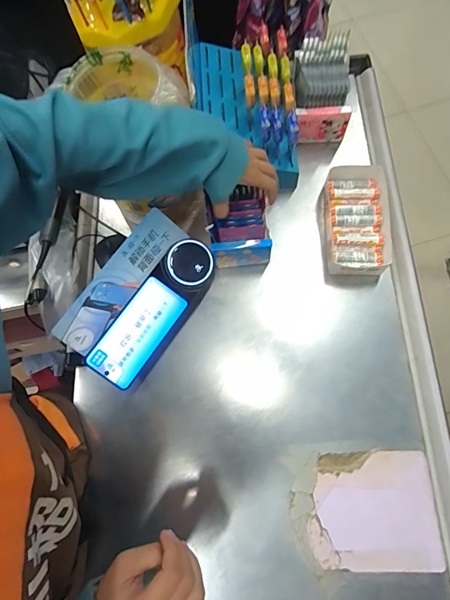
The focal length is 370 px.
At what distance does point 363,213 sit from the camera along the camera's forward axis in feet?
1.93

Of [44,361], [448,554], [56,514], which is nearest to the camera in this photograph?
[56,514]

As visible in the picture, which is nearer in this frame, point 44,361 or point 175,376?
point 175,376

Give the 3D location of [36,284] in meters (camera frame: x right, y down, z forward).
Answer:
(-0.311, -0.026, 0.590)

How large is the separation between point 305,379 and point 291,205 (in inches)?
11.53

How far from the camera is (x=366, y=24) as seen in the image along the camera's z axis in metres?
1.88

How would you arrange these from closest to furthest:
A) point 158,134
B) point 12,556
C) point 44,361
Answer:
point 12,556
point 158,134
point 44,361

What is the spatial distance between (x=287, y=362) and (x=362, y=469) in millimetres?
172

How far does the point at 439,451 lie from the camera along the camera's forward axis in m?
0.51

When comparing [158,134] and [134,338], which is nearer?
[158,134]

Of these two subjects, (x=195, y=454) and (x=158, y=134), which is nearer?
(x=158, y=134)

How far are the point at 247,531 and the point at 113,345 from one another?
0.30 m

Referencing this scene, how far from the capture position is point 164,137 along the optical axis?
38.2cm

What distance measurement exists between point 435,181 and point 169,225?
58.12 inches

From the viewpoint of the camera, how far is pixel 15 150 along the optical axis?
322mm

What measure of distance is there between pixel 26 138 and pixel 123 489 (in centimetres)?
45.8

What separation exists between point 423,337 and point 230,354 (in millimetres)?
283

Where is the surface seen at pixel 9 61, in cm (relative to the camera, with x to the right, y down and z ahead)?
(-37.6, -41.6, 61.4)

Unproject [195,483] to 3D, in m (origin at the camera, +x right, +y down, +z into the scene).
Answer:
(-0.042, 0.255, 0.516)

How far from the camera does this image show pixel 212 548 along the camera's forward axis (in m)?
0.49

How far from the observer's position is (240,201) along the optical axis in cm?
51.0

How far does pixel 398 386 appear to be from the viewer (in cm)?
54.1

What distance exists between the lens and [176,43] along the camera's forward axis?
0.51m
